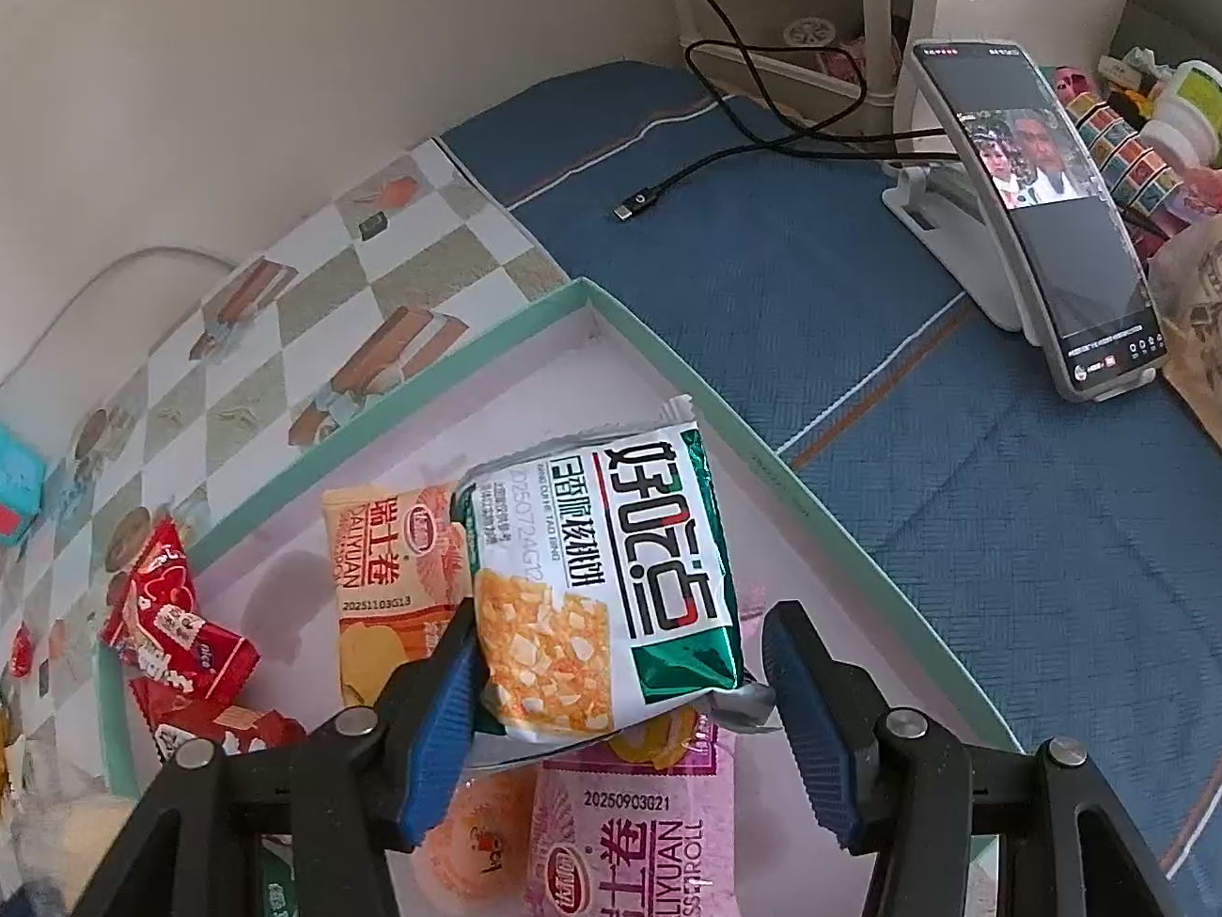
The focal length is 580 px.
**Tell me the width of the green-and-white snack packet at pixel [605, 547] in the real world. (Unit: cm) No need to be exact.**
5 centimeters

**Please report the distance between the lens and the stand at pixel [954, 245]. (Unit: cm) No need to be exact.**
23 centimeters

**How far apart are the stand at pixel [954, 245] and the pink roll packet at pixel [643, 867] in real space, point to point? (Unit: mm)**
275 millimeters

